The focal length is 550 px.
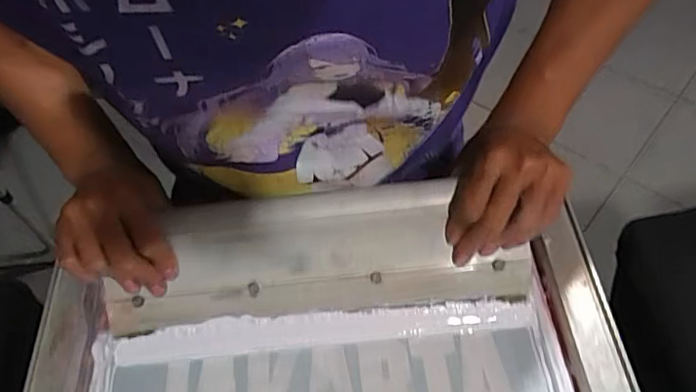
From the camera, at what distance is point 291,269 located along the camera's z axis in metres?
0.45

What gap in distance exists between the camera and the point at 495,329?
456 mm

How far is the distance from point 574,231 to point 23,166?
5.956 feet

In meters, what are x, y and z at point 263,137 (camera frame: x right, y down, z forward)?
(-0.061, -0.042, 0.402)

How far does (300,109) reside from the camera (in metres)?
0.38

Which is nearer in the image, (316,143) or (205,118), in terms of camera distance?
(205,118)

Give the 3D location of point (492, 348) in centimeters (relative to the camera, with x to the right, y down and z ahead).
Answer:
(11.7, 12.4, 45.0)

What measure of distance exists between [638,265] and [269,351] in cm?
33.6

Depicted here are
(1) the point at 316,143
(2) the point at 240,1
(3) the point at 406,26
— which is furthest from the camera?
(1) the point at 316,143

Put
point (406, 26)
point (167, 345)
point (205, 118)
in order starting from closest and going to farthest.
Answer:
point (406, 26) → point (205, 118) → point (167, 345)

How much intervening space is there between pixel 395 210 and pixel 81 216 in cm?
24.1

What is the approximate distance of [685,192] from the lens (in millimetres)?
1732

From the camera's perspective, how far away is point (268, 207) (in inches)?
17.46

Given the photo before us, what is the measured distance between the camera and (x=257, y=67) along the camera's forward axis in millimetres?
307

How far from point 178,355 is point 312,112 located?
238mm

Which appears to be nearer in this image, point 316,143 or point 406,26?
point 406,26

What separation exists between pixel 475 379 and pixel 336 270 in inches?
5.49

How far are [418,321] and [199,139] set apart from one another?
22.7 cm

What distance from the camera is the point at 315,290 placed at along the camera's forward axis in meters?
0.45

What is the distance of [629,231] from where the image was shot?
1.687ft

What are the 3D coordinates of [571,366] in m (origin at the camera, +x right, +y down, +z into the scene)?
(0.177, 0.134, 0.438)

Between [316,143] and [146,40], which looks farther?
[316,143]

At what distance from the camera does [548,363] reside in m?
0.44
